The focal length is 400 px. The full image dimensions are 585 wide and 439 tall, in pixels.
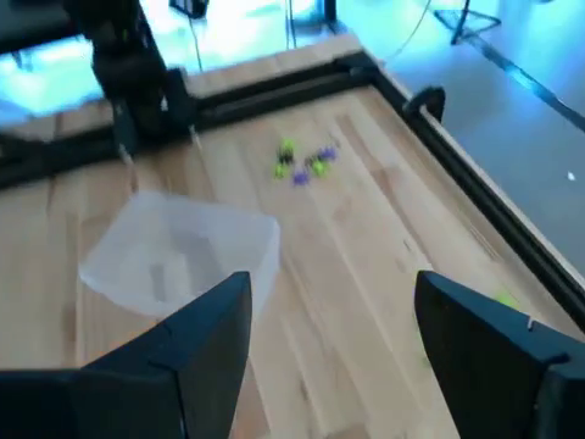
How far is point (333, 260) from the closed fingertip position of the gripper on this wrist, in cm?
36.2

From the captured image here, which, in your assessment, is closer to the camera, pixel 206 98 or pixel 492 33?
pixel 206 98

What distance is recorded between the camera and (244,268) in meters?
0.47

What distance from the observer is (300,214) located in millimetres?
516

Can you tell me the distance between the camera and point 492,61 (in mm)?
2203

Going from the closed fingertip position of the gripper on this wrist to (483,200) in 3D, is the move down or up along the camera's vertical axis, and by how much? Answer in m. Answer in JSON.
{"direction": "up", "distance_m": 0.042}

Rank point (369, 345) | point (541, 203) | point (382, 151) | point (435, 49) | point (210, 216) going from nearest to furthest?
1. point (369, 345)
2. point (210, 216)
3. point (382, 151)
4. point (541, 203)
5. point (435, 49)

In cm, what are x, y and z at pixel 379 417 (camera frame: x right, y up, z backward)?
(7.9, -18.1, -35.7)

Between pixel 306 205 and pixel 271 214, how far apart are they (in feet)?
0.16

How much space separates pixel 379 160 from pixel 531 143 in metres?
1.57

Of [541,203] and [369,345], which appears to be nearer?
[369,345]

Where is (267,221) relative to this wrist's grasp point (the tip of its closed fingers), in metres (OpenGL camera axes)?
(-0.040, 0.017, -0.320)

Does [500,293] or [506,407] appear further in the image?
[500,293]

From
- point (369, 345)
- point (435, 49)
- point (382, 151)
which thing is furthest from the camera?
point (435, 49)

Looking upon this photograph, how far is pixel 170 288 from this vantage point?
46.4 cm

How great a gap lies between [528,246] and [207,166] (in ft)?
1.43

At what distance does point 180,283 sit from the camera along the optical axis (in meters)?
0.47

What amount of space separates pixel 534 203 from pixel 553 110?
654 millimetres

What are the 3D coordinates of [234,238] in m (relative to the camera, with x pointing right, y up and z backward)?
(-0.069, -0.023, -0.478)

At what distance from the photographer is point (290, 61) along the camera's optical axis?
28.99 inches

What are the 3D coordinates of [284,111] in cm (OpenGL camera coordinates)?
(-1.3, 17.9, -65.6)

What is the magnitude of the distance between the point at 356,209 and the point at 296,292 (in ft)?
0.46

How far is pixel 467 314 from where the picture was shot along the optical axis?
0.08 metres

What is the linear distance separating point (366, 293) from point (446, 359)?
35.5cm

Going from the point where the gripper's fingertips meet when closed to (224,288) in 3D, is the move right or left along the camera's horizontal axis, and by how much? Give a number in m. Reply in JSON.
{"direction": "left", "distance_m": 0.029}

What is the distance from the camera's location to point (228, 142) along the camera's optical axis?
623 mm

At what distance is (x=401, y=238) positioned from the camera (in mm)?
476
